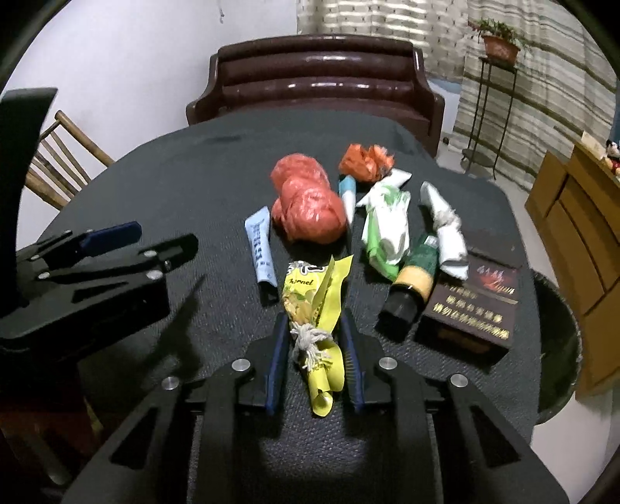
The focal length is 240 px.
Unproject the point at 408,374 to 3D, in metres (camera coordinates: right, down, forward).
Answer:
(0.032, 0.039, 0.069)

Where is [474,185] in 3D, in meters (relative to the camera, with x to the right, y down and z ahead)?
(0.197, -0.092, 0.231)

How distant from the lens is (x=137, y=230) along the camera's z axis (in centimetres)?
15.0

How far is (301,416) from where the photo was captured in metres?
0.098

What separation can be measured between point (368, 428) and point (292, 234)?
5.04 inches

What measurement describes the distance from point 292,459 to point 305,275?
0.315ft

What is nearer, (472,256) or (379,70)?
(472,256)

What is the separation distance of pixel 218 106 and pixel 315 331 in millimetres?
2126

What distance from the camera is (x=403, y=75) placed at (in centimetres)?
147.0

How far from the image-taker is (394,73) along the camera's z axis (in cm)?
147.7

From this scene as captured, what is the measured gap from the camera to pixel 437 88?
4.898ft

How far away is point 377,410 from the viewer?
0.063 metres

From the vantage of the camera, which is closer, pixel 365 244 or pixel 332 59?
pixel 365 244

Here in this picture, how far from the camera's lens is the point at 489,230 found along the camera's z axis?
17.7 centimetres

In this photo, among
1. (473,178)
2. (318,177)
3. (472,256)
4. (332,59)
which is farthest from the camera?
(332,59)

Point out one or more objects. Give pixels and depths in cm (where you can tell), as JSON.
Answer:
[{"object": "pale blue sachet", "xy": [262, 247], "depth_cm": 15.3}, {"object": "dark round container", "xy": [558, 340]}, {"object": "green-and-white wrapper", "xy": [386, 224], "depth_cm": 15.1}, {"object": "white tied wrapper", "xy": [444, 224], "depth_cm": 14.5}, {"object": "wooden chair", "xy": [65, 162]}, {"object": "red plastic bag", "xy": [310, 209], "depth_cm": 14.8}]

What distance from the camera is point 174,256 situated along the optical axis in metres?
0.109

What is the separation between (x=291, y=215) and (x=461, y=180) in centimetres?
22.2
